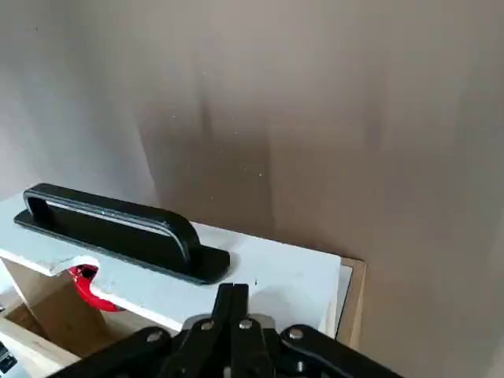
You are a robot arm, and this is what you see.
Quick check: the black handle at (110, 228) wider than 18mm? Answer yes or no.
Yes.
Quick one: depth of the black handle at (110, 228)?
221mm.
